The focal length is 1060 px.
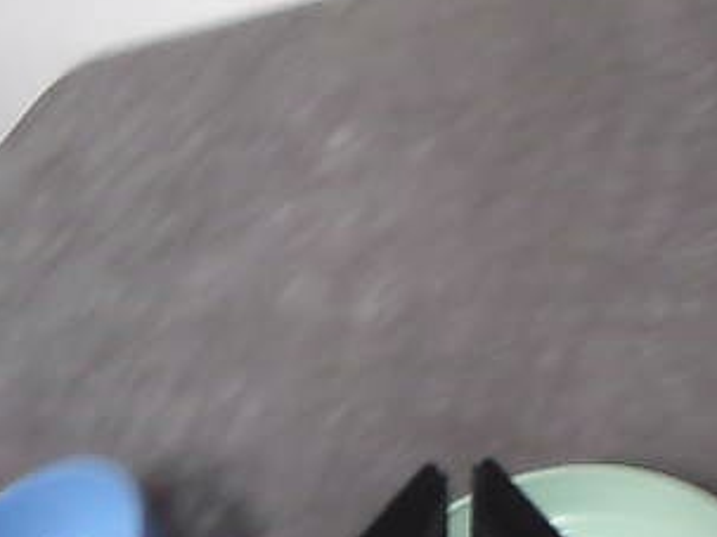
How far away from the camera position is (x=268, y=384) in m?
0.57

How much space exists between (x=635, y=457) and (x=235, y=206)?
0.37 meters

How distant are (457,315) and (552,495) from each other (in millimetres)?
143

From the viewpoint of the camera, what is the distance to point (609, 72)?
0.61 meters

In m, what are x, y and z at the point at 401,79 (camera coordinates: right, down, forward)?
(0.029, -0.129, 0.722)

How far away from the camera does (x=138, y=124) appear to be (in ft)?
2.89

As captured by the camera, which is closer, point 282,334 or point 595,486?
point 595,486

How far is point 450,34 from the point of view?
0.73m

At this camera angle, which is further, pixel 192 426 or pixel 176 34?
pixel 176 34

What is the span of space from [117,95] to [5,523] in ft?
1.63

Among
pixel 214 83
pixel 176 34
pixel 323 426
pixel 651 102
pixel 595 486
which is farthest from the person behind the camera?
pixel 176 34

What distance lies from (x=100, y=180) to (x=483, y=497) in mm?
765

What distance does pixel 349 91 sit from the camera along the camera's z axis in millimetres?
747

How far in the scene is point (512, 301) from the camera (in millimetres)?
519

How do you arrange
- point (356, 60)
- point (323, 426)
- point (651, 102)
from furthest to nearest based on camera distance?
point (356, 60)
point (651, 102)
point (323, 426)

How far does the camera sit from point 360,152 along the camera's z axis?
68.1cm

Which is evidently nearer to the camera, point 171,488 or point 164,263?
point 171,488

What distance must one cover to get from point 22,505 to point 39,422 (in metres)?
0.13

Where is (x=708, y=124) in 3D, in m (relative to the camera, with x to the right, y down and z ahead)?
(0.180, -0.074, 0.534)

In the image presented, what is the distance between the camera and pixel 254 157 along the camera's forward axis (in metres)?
0.75

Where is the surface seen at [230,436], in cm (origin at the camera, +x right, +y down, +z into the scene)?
(-6.5, 8.6, 56.0)

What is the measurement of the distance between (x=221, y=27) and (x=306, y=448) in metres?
0.52

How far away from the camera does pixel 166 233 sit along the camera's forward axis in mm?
736
